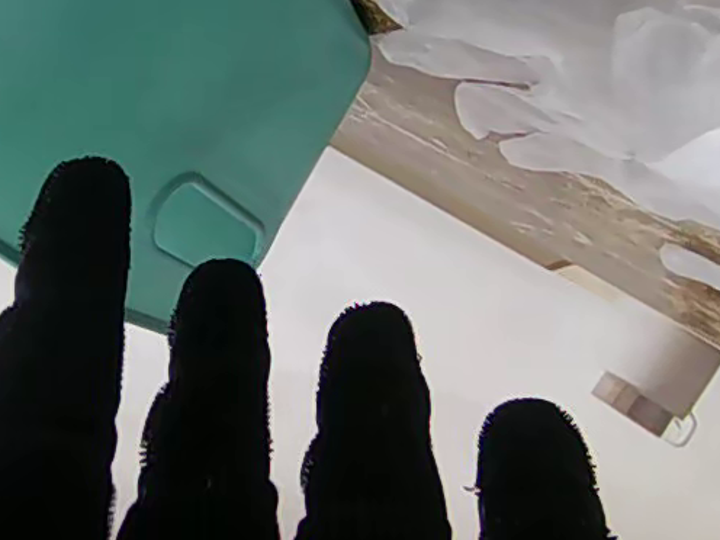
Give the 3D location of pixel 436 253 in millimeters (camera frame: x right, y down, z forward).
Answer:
(51, -14, 629)

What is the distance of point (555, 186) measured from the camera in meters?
0.407

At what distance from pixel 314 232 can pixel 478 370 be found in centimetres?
15.3

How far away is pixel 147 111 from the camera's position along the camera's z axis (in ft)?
0.777

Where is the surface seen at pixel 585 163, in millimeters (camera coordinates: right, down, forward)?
(84, -43, 344)

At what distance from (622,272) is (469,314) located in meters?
0.146

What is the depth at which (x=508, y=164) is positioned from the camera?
0.412 meters

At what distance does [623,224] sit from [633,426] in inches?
9.26

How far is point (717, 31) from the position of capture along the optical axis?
17.1 centimetres

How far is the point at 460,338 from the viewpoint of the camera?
61.4cm

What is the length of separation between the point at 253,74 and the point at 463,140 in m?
0.171

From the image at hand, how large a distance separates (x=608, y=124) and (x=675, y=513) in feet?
1.245

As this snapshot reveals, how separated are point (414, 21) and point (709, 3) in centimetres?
13.3

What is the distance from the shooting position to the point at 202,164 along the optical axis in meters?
0.260

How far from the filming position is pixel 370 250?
0.631 m

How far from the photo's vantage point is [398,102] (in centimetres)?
41.8

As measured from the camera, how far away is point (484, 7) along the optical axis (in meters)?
0.258

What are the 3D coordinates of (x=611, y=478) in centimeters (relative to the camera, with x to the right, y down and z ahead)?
(15.3, 13.2, 58.9)
